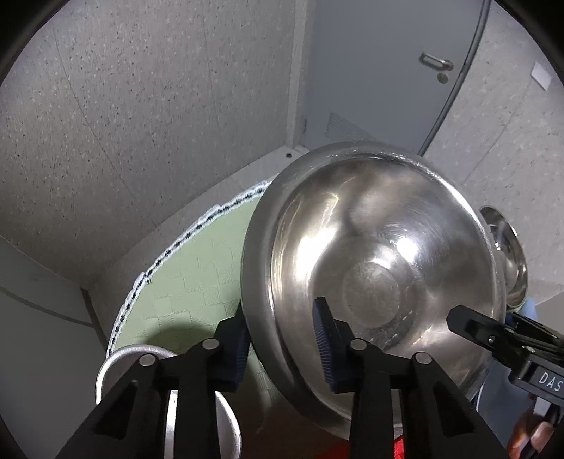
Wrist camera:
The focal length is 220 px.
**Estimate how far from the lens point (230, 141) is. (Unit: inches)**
39.5

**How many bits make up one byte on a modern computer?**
Eight bits

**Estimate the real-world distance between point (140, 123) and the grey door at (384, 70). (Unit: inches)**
38.2

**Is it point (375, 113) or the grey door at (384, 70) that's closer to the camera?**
grey door at (384, 70)

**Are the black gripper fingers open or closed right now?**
Open, with fingers apart

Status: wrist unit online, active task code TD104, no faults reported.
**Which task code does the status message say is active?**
TD104

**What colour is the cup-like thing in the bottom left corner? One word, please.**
White

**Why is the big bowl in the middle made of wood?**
The big bowl isn't wooden; it looks like shiny metal.

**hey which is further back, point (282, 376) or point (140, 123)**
point (140, 123)

